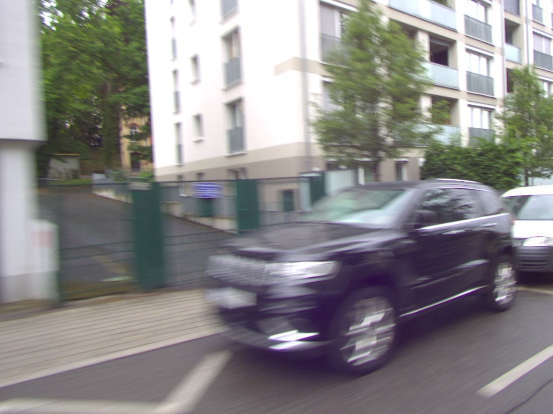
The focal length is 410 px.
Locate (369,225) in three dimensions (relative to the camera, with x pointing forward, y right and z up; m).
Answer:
(4.19, 0.98, -0.19)

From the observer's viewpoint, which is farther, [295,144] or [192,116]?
[192,116]

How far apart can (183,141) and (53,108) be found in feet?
46.5

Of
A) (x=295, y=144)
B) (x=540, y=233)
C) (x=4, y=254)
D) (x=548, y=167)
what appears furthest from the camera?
(x=548, y=167)

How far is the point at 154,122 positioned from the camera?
2557 cm

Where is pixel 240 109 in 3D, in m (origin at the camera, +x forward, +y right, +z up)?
(17.36, -1.50, 4.02)

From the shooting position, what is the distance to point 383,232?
3.94 m

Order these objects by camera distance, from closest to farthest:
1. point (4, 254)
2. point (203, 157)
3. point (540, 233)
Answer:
point (540, 233) → point (4, 254) → point (203, 157)

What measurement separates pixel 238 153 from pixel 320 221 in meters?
12.7

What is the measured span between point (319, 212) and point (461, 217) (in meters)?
1.76

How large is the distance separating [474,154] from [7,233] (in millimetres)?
14230

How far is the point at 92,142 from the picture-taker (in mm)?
80664

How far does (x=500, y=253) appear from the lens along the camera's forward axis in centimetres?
530

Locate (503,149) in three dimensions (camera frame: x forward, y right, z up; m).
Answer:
(14.70, 8.67, 2.10)

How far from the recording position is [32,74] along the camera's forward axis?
26.5 feet

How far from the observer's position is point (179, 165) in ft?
74.4

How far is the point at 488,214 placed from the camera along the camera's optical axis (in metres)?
5.23

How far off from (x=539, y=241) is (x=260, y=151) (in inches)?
416

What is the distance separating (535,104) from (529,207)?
882 cm

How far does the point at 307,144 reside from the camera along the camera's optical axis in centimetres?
1369

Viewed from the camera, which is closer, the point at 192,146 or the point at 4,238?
the point at 4,238

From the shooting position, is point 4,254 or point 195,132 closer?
point 4,254

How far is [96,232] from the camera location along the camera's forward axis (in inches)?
241
